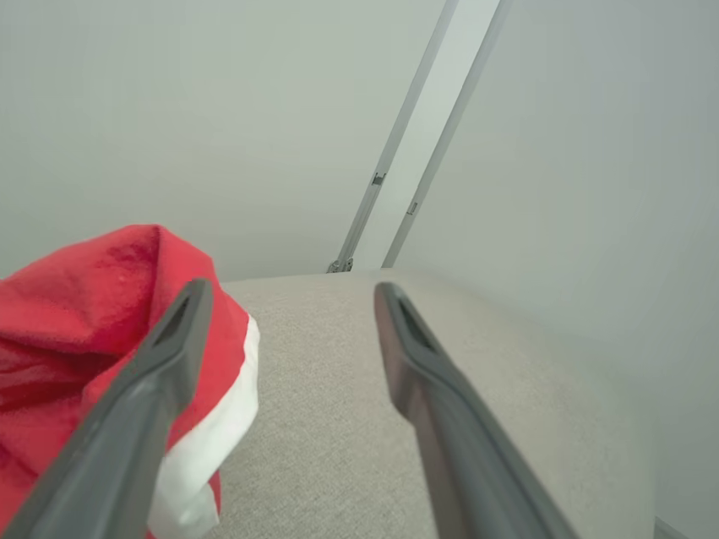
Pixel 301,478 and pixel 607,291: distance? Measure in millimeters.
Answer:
735 millimeters.
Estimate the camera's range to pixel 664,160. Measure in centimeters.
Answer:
75.9 centimeters.
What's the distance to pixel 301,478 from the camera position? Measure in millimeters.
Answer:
272 millimeters.
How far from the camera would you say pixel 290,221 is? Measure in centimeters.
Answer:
102.7 centimeters.
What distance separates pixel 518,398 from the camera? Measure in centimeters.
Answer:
51.4 centimeters.
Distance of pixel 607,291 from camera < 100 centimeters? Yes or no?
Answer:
Yes.
